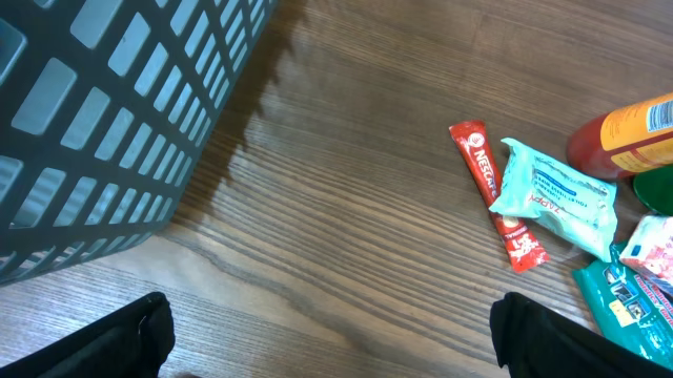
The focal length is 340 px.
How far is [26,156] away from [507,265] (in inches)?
13.88

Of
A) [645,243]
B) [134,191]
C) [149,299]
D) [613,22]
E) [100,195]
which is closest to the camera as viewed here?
[149,299]

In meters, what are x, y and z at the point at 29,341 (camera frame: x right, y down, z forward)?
(-0.267, 0.132, 0.293)

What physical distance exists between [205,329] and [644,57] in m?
0.529

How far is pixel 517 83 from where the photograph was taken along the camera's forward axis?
35.5 cm

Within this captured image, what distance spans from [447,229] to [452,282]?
5.0cm

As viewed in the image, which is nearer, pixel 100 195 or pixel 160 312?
pixel 160 312

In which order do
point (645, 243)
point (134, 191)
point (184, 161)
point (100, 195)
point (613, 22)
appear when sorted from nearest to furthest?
point (100, 195) < point (134, 191) < point (184, 161) < point (645, 243) < point (613, 22)

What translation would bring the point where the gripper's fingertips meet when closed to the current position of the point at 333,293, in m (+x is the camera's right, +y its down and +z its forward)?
(-0.003, 0.061, 0.217)

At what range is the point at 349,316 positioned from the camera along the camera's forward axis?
1.018 ft

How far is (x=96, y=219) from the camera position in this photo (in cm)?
19.1

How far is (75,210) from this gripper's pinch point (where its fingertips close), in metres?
0.152

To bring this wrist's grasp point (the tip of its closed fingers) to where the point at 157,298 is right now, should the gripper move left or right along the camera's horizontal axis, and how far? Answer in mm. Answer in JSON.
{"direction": "left", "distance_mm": 47}

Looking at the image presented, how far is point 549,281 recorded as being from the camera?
325mm

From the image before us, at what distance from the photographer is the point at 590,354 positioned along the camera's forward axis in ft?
0.207

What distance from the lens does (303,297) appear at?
0.311 meters

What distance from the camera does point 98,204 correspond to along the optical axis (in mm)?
187

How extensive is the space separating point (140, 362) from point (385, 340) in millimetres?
262

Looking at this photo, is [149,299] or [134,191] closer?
[149,299]

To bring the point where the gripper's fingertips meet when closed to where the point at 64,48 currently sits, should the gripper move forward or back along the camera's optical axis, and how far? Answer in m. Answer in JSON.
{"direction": "forward", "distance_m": 0.027}

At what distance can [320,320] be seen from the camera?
12.14 inches

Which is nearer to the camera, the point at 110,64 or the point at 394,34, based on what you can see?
the point at 110,64

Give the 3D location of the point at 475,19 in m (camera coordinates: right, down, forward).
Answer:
(0.148, -0.184, 0.364)

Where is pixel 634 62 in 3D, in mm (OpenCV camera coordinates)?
(321, -138, 366)

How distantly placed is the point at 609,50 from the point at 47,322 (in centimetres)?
61.5

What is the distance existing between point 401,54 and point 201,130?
0.697 ft

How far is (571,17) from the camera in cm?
37.1
